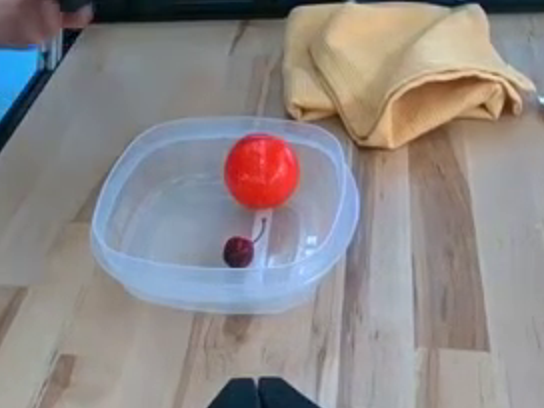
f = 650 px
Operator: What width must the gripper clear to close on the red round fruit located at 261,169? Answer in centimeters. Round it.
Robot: 5 centimeters.
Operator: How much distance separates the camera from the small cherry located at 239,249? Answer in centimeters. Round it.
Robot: 45 centimeters.
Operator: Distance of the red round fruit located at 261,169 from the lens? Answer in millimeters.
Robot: 456 millimeters.
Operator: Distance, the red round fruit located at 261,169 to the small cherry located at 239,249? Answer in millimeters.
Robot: 59 millimeters.
